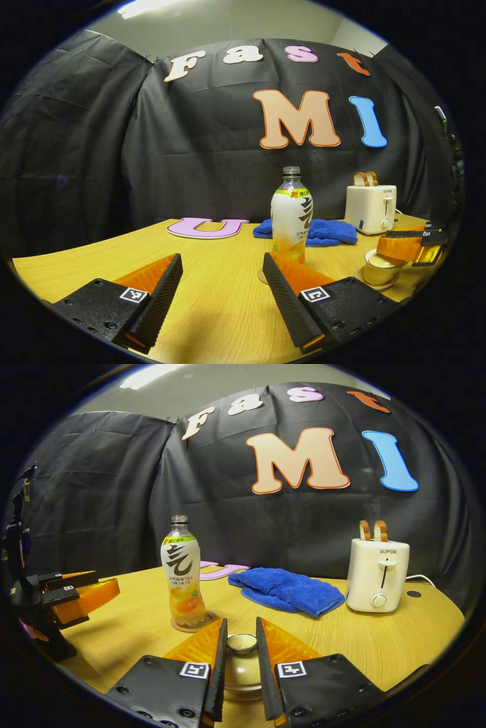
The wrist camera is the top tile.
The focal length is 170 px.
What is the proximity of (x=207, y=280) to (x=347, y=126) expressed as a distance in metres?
0.839

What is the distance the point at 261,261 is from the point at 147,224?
670 millimetres

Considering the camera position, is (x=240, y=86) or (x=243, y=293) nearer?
(x=243, y=293)

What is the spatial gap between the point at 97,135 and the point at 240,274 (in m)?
0.880

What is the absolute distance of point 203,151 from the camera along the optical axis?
75.3 centimetres

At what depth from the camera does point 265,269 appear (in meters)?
0.135

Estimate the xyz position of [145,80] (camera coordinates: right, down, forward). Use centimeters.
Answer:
(-64.2, -82.1, 75.9)

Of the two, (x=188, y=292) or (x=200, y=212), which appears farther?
(x=200, y=212)

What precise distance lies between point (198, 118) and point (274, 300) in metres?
0.846

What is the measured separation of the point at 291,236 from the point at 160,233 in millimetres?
500

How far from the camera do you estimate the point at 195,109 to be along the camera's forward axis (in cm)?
74.3

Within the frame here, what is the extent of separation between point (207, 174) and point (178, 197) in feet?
0.676

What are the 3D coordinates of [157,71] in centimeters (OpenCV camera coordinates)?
(-56.5, -90.4, 77.0)

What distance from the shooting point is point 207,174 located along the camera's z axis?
2.480 feet

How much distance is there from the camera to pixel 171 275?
0.098 m

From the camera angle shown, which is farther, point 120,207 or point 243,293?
point 120,207

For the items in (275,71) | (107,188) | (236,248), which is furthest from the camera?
(275,71)

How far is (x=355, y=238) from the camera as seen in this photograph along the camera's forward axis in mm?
352

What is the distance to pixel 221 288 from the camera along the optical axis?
8.64 inches

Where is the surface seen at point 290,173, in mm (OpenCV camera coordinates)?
(74, -15, 247)

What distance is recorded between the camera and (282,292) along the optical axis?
0.276 ft

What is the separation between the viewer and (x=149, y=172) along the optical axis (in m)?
0.744

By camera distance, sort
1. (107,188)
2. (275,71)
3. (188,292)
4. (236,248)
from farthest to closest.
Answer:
(275,71) → (107,188) → (236,248) → (188,292)
